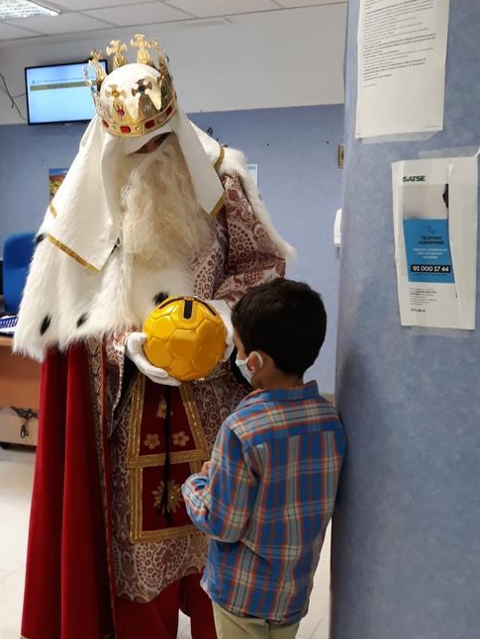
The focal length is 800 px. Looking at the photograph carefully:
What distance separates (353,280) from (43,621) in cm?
126

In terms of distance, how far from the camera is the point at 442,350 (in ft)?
4.39

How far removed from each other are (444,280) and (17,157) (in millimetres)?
6001

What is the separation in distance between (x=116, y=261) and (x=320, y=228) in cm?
389

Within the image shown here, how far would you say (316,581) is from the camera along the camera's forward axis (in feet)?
9.63

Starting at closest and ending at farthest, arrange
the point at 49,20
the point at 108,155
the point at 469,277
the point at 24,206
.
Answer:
the point at 469,277 < the point at 108,155 < the point at 49,20 < the point at 24,206

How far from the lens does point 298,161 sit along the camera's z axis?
5.77m

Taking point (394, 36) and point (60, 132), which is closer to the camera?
point (394, 36)

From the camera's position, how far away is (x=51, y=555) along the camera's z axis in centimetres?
203

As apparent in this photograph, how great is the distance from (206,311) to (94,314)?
0.33 metres

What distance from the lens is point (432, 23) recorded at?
1.29 meters

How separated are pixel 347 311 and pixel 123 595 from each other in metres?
1.05

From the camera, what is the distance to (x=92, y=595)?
6.48 feet

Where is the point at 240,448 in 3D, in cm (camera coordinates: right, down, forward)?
(0, 23, 139)

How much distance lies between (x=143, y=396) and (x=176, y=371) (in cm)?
24

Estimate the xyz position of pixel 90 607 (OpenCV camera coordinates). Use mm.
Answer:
(-379, 734, 1971)

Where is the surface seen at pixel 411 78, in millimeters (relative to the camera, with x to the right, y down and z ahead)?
(269, -379, 1316)

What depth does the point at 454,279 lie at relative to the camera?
130 centimetres

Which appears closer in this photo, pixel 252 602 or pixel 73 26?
pixel 252 602

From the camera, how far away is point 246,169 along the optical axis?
2.13 m

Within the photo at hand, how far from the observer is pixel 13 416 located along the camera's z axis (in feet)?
14.8

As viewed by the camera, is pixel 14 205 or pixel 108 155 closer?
pixel 108 155

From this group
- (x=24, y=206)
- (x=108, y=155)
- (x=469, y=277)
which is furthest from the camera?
(x=24, y=206)
